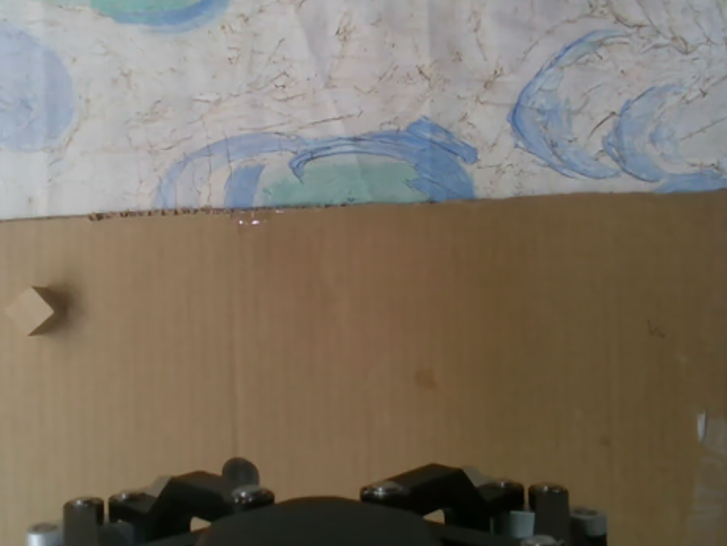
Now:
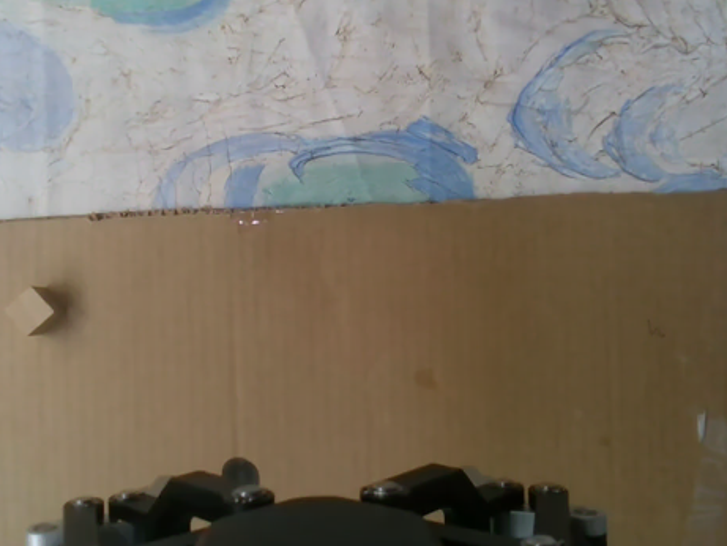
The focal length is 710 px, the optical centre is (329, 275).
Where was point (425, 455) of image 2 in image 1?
[424, 455]
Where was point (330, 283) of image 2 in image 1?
[330, 283]
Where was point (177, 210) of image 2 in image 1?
[177, 210]
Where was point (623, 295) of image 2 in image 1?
[623, 295]
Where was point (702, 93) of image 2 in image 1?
[702, 93]
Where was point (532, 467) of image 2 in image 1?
[532, 467]
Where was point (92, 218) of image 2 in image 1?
[92, 218]
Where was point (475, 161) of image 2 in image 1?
[475, 161]
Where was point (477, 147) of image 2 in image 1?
[477, 147]
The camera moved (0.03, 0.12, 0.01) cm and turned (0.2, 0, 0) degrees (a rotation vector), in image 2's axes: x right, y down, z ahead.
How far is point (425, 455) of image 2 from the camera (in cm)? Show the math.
Same point in image 1: (424, 455)
Lens distortion: small
With the camera's turn undone = (424, 455) rotated by (-0.2, 0, 0) degrees = (424, 458)
Disparity in y = 458 − 455 = 3 px, too small to triangulate
Depth ≈ 41.4 cm
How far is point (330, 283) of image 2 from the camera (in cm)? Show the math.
Same point in image 1: (330, 283)
Lens distortion: small
With the camera's turn undone = (330, 283) rotated by (-0.2, 0, 0) degrees = (330, 285)
Disparity in y = 285 − 283 = 2 px, too small to triangulate
Depth ≈ 41.8 cm
